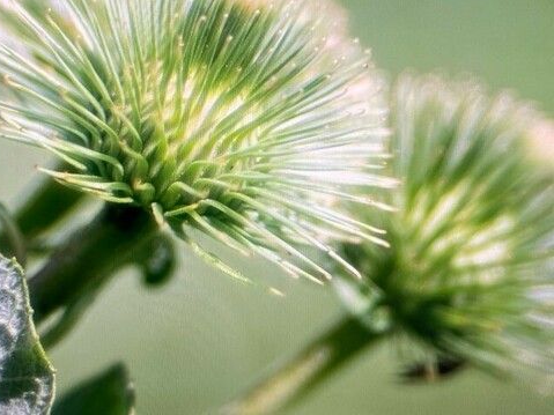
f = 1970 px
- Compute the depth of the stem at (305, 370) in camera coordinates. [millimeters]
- 194 millimeters
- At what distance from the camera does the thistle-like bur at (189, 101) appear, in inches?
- 6.5 inches
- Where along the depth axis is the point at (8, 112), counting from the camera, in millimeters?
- 161 millimeters
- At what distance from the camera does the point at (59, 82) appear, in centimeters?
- 16.2 centimeters
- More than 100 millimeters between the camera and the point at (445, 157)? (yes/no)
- Yes
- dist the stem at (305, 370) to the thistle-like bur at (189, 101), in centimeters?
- 4.2 centimeters
